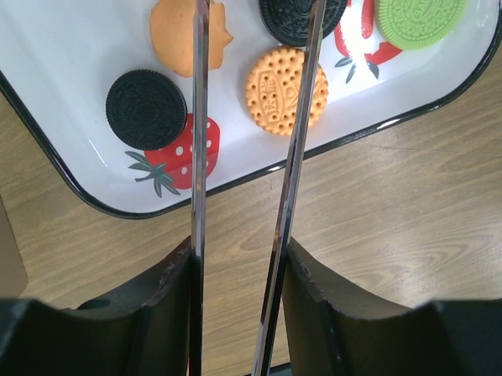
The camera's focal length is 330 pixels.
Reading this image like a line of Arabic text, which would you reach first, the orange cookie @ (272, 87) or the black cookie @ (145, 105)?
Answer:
The orange cookie.
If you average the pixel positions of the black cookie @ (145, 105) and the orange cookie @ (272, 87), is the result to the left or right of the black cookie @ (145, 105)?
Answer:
Right.
